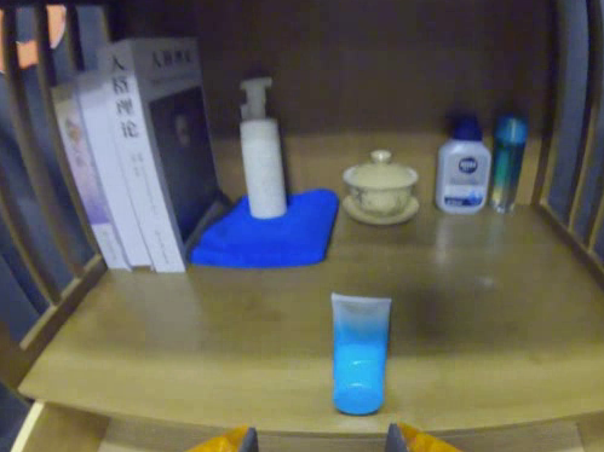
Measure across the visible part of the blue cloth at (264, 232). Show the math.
Actual span ≈ 14.1 cm
Opposite edges: (200, 241), (331, 224)
Span in the image = √((331 - 200)² + (241 - 224)²) = 132 px
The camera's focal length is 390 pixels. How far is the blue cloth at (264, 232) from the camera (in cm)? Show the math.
Depth = focal length × actual span / span in the image = 390 × 14.1 / 132 = 41.7 cm
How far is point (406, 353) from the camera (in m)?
0.270
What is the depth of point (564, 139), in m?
0.366
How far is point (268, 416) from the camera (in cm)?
22.8
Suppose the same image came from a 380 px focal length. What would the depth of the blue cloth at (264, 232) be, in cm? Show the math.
Depth = focal length × actual span / span in the image = 380 × 14.1 / 132 = 40.6 cm
